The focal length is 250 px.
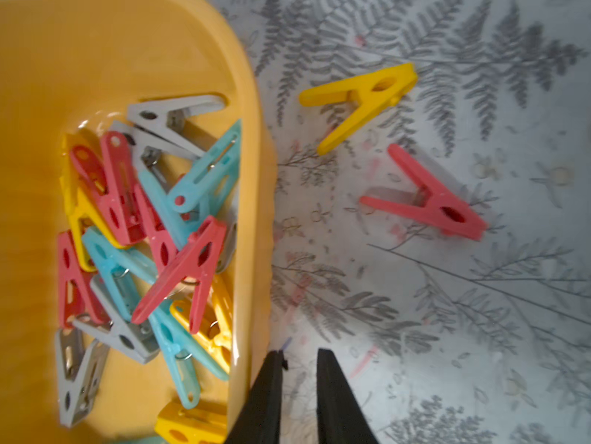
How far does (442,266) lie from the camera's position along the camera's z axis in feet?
0.408

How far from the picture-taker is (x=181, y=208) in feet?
0.403

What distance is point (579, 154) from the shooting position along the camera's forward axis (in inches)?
4.43

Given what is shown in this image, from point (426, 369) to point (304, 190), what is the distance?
10.7 cm

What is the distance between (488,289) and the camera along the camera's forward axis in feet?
0.396

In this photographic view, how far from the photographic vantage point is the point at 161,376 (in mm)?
155

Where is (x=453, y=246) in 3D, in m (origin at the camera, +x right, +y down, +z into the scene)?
(0.079, 0.012, 0.123)

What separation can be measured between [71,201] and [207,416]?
0.137 meters

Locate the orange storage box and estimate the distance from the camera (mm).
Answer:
[5, 115], 128 mm

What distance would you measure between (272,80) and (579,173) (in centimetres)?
15.5

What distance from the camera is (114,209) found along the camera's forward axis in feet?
0.422

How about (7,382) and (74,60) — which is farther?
(7,382)

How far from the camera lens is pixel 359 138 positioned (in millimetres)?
130

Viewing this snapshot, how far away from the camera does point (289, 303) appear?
13.9 centimetres

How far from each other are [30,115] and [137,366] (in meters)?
0.146

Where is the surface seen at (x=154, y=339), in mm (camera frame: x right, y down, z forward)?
(-83, 64, 147)

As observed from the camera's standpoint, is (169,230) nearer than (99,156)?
Yes
